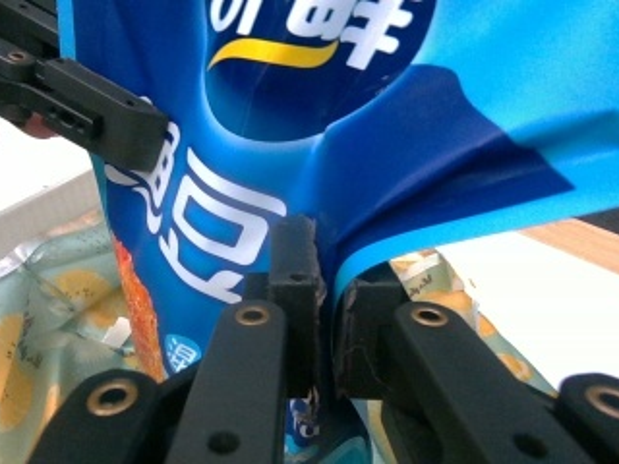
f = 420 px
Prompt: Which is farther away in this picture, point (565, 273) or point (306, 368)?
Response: I'd go with point (565, 273).

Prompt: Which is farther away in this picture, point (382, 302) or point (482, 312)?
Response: I'd go with point (482, 312).

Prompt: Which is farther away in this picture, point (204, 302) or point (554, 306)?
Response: I'd go with point (554, 306).

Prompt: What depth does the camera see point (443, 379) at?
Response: Somewhere near 0.057 m.

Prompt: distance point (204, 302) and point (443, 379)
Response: Somewhere around 0.081 m.

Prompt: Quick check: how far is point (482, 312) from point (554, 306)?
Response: I'd say 0.051 m.

